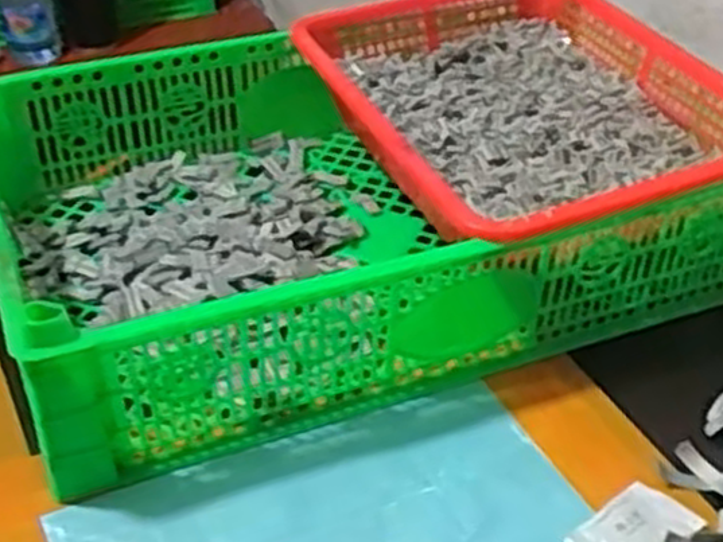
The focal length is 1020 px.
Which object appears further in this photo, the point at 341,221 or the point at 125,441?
the point at 341,221

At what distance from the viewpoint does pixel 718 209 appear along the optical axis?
1.954 feet

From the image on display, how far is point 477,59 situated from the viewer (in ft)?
2.492

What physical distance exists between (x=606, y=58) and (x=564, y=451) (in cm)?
31.9

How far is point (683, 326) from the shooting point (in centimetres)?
63.4

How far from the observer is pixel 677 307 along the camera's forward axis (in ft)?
2.086

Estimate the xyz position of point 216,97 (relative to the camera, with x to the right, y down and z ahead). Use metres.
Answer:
(-0.104, -0.124, 0.727)

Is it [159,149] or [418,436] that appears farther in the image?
[159,149]

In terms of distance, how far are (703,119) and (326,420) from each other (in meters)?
0.318

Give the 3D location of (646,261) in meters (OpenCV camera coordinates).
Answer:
(0.169, -0.006, 0.601)

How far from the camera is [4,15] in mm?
1372

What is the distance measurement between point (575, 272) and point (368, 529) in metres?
0.191

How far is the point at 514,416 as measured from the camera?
0.557 metres

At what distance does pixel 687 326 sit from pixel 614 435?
0.122 m

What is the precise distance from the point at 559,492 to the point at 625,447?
0.054m

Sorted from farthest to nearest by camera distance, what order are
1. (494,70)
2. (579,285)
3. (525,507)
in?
1. (494,70)
2. (579,285)
3. (525,507)

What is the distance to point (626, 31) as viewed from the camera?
0.727m

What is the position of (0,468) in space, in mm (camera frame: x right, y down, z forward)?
(-186, 102, 525)

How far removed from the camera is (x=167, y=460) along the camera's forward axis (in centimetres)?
52.7

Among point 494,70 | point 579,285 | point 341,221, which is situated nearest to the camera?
point 579,285

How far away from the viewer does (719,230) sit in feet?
1.999

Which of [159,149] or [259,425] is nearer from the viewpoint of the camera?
[259,425]

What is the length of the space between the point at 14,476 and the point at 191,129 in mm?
299
